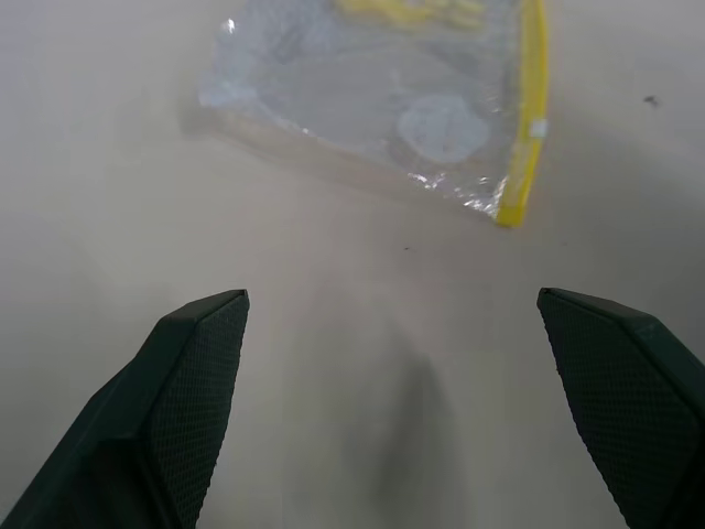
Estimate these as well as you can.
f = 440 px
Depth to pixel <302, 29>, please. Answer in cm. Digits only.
20.5
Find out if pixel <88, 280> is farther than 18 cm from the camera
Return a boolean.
False
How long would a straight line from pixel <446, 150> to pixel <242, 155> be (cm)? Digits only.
8.0
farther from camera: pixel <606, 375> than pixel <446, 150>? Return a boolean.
False
